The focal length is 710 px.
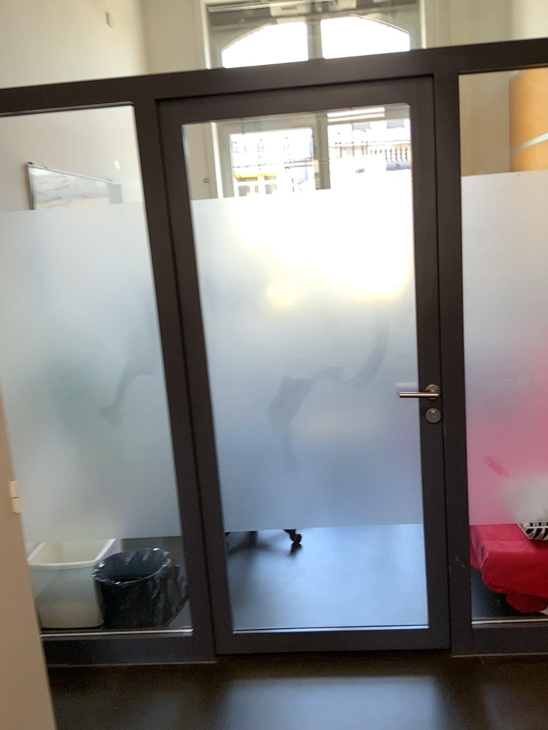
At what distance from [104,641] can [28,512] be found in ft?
1.93

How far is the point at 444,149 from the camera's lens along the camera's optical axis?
2305mm

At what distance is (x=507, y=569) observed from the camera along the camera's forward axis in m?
2.65

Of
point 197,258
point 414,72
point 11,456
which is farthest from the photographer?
point 11,456

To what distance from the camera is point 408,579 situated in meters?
3.14

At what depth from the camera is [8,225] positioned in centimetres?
252

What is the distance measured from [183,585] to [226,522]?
321mm

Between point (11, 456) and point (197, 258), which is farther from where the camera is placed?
point (11, 456)

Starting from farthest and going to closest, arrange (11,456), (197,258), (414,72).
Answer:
(11,456)
(197,258)
(414,72)

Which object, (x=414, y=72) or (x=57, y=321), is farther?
(x=57, y=321)

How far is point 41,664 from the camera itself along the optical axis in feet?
6.53

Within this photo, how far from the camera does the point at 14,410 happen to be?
2625mm

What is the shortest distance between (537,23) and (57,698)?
15.3 feet

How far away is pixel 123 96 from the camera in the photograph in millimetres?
2336

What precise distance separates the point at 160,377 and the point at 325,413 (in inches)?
24.2

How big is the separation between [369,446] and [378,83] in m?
1.25

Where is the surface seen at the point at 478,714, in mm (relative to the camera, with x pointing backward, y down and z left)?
(-2277, 1140, -665)

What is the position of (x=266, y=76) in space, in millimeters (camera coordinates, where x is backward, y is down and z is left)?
(-2312, -943, 25)

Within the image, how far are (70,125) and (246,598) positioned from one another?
8.99ft

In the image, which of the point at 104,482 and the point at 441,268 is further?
the point at 104,482

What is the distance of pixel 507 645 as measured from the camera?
2566 mm

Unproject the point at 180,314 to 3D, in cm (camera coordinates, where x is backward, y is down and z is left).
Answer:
(-250, -18, 33)

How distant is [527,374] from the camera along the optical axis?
2.44 m
